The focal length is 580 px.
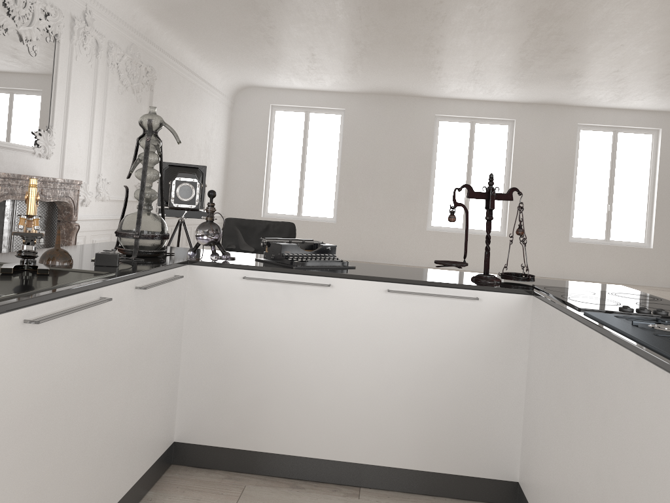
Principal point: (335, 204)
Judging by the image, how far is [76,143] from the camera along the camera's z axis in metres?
6.96

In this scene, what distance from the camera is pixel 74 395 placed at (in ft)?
5.34

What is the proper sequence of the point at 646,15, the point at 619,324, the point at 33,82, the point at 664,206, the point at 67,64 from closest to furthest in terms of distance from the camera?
the point at 619,324 → the point at 33,82 → the point at 67,64 → the point at 646,15 → the point at 664,206

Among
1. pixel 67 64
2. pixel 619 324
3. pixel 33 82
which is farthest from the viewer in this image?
pixel 67 64

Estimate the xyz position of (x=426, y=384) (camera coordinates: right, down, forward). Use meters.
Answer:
(0.38, 0.74, 2.40)

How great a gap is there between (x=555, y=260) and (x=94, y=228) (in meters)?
9.65

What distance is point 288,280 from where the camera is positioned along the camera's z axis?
2.46 meters

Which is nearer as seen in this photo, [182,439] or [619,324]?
[619,324]

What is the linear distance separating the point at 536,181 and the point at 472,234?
6.00ft

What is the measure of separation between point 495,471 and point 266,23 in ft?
24.5

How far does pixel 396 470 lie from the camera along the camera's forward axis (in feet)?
7.91

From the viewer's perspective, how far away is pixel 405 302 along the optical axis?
95.0 inches

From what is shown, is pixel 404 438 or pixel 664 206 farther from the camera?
pixel 664 206

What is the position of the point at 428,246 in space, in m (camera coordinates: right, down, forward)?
(2.12, 0.93, 13.06)

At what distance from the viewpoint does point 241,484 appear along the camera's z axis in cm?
237

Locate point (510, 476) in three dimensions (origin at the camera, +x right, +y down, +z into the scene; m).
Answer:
(0.72, 1.11, 2.37)

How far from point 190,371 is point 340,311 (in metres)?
0.70

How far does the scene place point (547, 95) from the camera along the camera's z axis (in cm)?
1192

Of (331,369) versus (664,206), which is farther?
(664,206)

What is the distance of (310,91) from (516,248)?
19.2 ft

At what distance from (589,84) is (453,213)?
31.3 feet

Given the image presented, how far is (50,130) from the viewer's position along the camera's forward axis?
6.38 meters

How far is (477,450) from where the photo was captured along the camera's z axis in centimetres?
238
